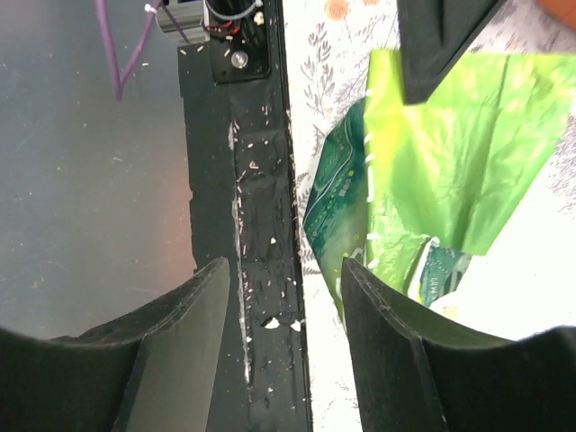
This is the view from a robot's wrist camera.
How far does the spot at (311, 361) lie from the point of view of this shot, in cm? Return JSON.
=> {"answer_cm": 38.1}
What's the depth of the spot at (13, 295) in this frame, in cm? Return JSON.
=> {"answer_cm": 44.0}
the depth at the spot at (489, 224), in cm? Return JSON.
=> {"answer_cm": 22.3}
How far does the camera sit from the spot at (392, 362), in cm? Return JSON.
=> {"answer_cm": 7.6}
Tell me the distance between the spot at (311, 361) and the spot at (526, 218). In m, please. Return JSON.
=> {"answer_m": 0.268}
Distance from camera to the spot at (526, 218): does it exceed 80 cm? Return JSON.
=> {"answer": false}
